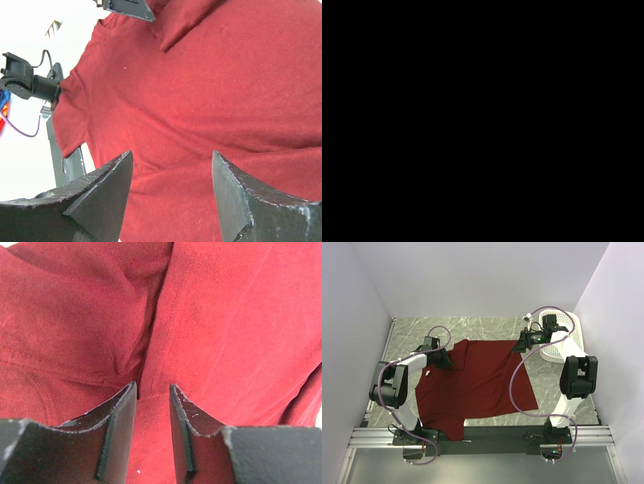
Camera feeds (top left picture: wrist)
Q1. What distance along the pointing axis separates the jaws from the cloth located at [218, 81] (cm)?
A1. Along the gripper's pointing direction, the cloth located at [218, 81] lies ahead of the fingertips by 17.7cm.

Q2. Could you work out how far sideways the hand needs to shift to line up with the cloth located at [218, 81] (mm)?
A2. The off-center distance of the cloth located at [218, 81] from the gripper centerline is 62mm to the right.

